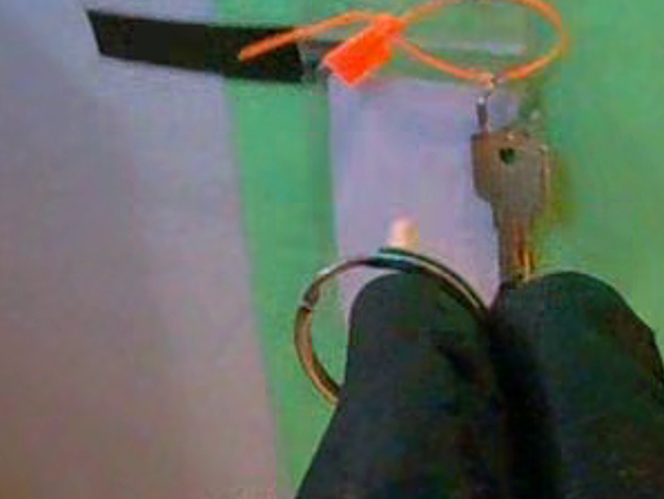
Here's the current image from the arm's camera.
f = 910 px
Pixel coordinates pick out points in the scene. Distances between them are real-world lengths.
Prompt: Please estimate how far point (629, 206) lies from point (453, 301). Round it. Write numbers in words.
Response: fifteen centimetres

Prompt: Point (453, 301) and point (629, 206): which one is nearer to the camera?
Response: point (453, 301)

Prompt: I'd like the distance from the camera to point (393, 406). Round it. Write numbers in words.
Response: seven centimetres

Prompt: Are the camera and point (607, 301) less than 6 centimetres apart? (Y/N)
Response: N

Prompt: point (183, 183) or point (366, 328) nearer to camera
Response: point (366, 328)

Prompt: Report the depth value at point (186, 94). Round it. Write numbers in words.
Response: thirty-two centimetres

